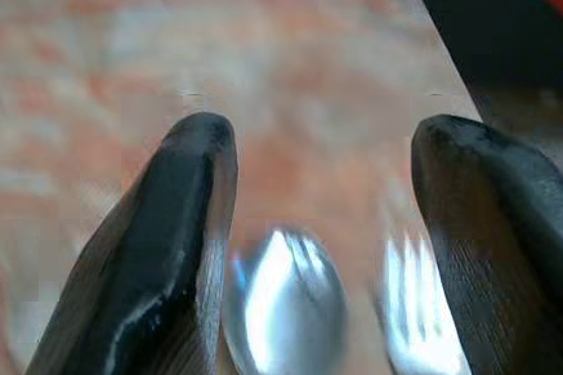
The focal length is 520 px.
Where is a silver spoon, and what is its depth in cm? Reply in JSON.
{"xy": [284, 318], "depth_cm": 15.7}
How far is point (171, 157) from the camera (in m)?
0.075
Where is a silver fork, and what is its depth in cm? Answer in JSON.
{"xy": [419, 333], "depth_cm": 17.1}
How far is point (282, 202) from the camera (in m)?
0.218
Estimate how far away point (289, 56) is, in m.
0.322
